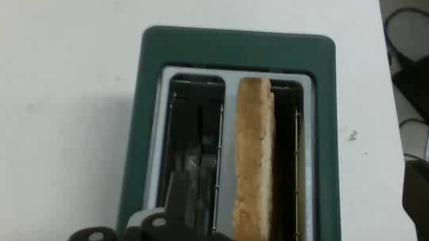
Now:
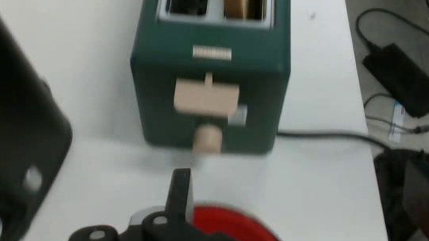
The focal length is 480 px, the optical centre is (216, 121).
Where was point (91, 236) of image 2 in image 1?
on the gripper
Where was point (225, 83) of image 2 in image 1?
out of view
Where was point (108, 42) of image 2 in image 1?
[79, 188]
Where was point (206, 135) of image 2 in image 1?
out of view
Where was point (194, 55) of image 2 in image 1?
out of view
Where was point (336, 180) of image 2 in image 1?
out of view
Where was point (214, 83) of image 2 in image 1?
out of view
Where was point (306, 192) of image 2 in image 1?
out of view
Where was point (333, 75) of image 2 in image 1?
[382, 235]
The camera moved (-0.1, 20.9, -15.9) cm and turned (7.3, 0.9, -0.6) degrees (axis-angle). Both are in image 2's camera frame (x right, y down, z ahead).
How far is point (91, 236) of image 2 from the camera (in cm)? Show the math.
Match in image 1: it moves with the camera, so can't triangulate
Depth by eye ≈ 12.8 cm
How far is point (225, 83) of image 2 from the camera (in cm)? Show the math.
Match in image 1: out of view, so can't triangulate
Depth by eye ≈ 38.7 cm
